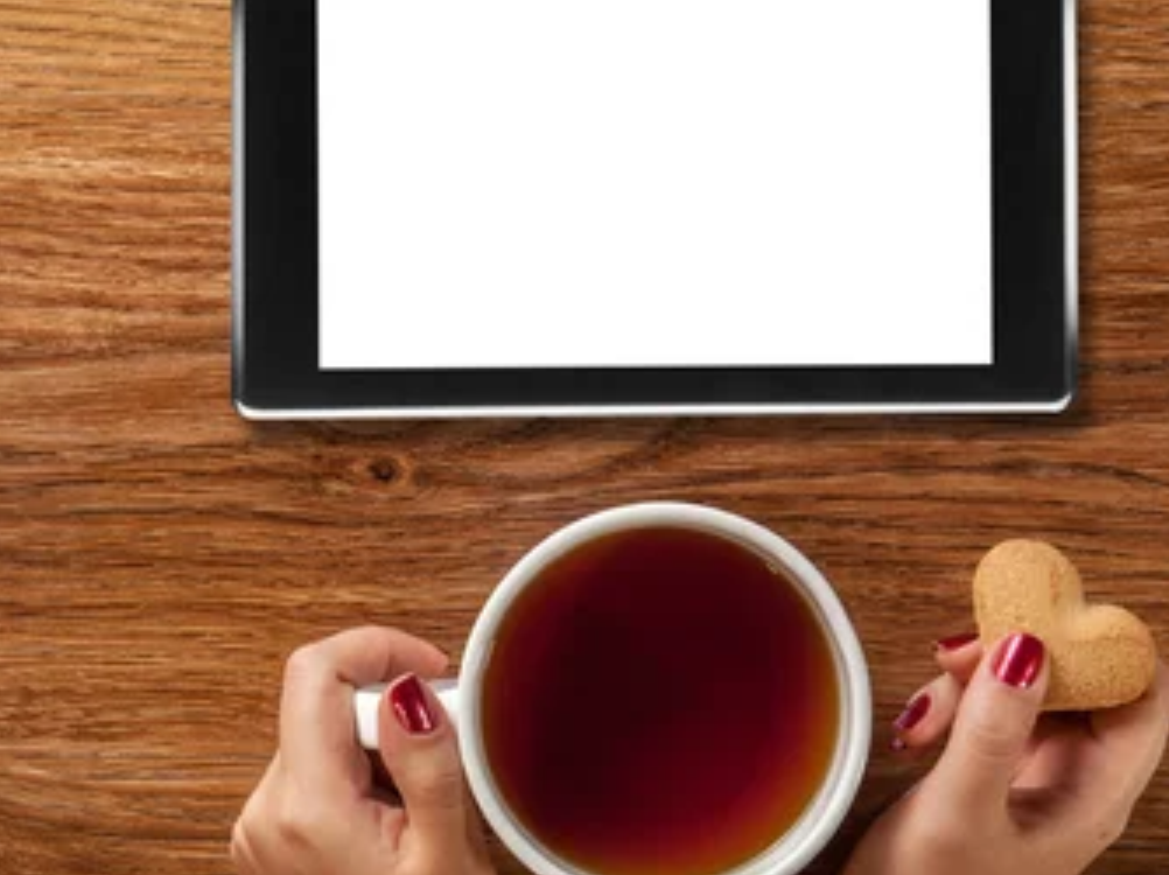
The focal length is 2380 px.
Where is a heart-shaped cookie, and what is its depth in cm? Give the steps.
Pixel: (1065, 628)
Opposite edges: (985, 558), (1142, 694)
Size in pixels = √((1142 − 985)² + (694 − 558)²) = 208 px
Physical size ≈ 4.7 cm
Distance = focal length × physical size / size in pixels = 2380 × 4.7 / 208 = 53.8 cm
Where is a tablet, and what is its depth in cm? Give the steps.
Pixel: (652, 166)
Opposite edges: (239, 173), (1072, 159)
Size in pixels = √((1072 − 239)² + (173 − 159)²) = 833 px
Physical size ≈ 20.1 cm
Distance = focal length × physical size / size in pixels = 2380 × 20.1 / 833 = 57.4 cm
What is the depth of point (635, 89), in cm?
57.5
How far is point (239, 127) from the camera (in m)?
0.58
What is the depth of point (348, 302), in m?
0.58
